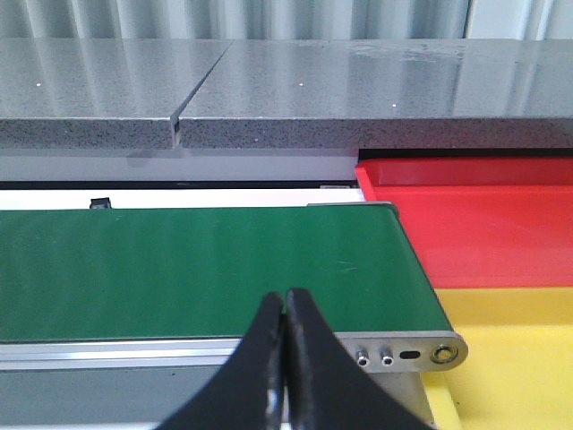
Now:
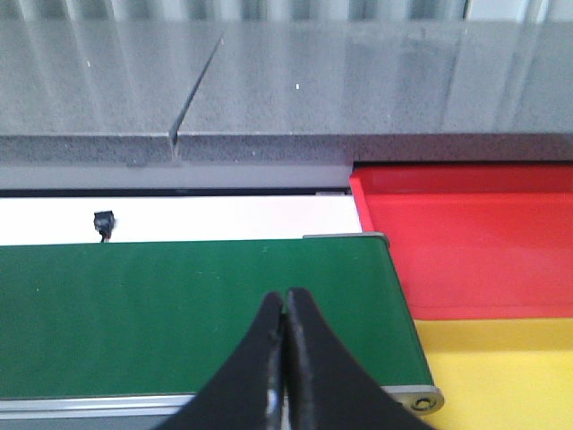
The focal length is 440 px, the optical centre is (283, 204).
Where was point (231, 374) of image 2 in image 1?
on the gripper
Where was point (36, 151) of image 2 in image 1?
[34, 137]
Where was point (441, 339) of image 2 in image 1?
[459, 311]
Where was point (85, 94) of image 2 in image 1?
[88, 89]
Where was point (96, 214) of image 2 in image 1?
[92, 200]
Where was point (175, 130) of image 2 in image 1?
[176, 116]
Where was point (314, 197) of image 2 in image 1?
[319, 190]
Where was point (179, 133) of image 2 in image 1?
[181, 118]
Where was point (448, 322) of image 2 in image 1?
[466, 290]
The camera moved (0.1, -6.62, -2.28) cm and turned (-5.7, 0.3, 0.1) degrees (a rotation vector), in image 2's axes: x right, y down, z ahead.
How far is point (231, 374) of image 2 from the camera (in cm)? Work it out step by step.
Same point in image 1: it moves with the camera, so can't triangulate
Depth by eye ≈ 7.6 cm
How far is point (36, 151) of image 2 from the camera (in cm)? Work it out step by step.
Same point in image 1: (34, 137)
Lens distortion: small
With the camera's turn undone = (34, 137) rotated by (5.7, -0.3, -0.1) degrees = (26, 92)
Parallax in y = 92 - 151 = -59 px
Pixels from centre = 92 - 204 = -112 px
Depth = (focal length × move down - pixels from centre × move ahead) / parallax = (440 × (-6.62) - (-112) × (-2.28)) / (-59) = (-2912.8 - 255.36) / (-59) = -3168.16 / (-59) = 53.7 cm
